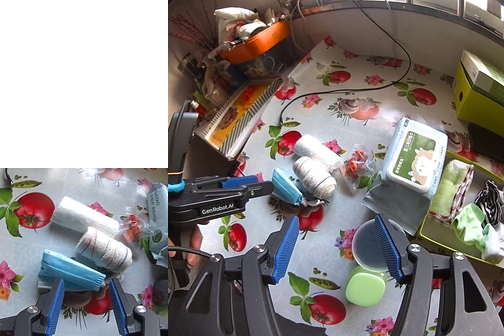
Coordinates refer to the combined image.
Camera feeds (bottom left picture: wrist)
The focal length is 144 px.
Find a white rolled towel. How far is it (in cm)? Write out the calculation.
Position in the image: (84, 218)
Opposite edges: (55, 207), (120, 232)
Size in pixels = √((120 - 55)² + (232 - 207)²) = 70 px
Actual size ≈ 10.6 cm
Distance = focal length · actual size / size in pixels = 144 · 10.6 / 70 = 21.8 cm
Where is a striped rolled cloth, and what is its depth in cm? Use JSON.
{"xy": [105, 250], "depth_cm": 18.5}
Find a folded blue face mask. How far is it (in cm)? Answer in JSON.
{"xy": [69, 272], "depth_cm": 17.5}
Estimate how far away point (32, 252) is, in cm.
20.0
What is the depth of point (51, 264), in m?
0.172
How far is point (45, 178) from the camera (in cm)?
23.5
